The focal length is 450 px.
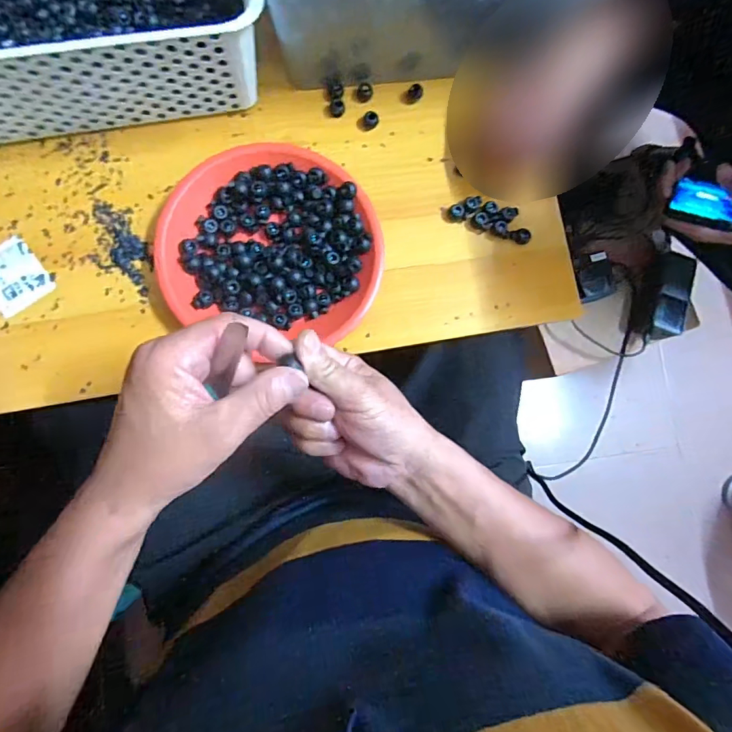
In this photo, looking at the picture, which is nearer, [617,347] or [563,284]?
[563,284]

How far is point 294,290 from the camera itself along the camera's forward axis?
40.7 centimetres

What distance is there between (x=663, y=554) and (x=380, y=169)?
1.050 meters

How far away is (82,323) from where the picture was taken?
405 mm

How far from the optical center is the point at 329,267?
410 millimetres

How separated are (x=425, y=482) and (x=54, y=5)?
533 mm

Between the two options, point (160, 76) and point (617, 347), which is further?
point (617, 347)

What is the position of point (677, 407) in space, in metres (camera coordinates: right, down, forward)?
(1.014, 0.135, 1.478)

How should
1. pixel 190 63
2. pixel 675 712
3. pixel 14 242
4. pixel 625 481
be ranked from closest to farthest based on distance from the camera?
pixel 675 712 → pixel 190 63 → pixel 14 242 → pixel 625 481

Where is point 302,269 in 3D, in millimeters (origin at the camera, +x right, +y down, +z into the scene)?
(-57, -87, 411)

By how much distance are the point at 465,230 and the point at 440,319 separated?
0.091m

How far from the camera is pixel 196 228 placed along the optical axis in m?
0.412

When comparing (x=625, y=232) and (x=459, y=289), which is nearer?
(x=459, y=289)

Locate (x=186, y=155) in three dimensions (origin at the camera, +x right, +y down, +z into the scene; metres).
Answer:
(-0.169, -0.199, 0.430)

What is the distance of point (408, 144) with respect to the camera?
0.454 m

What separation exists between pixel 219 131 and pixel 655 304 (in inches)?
26.20

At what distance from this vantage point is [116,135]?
0.420 m

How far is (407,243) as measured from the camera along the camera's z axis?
0.439 meters

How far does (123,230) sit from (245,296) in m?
0.132

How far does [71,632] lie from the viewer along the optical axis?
263 mm

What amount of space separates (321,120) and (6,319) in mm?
340

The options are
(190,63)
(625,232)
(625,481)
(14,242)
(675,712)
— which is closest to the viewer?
(675,712)

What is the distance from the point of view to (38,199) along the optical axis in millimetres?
411
